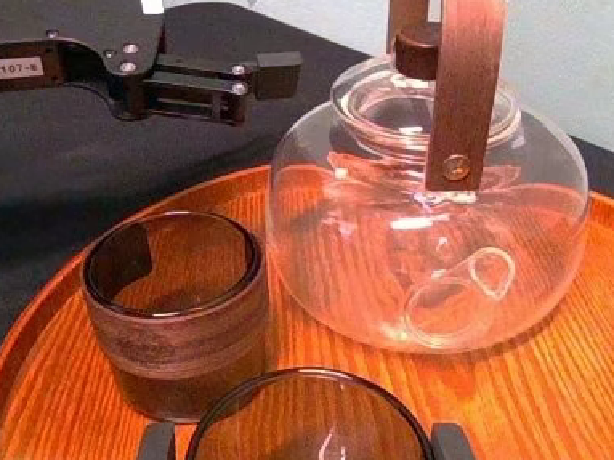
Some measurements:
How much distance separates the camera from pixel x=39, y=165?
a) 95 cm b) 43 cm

b)

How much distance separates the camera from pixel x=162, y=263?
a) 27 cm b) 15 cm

a)

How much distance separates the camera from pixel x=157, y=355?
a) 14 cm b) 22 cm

b)

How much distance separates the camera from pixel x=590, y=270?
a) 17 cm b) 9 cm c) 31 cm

c)

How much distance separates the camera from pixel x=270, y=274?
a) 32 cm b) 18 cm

a)

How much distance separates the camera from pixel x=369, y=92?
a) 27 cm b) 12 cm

a)

